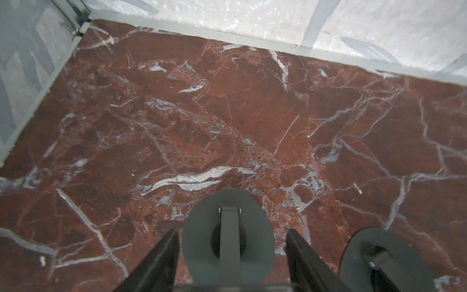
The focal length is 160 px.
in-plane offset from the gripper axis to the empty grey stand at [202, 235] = left: 2.9 cm, down: 5.2 cm
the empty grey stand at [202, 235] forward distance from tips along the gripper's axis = 3.9 cm
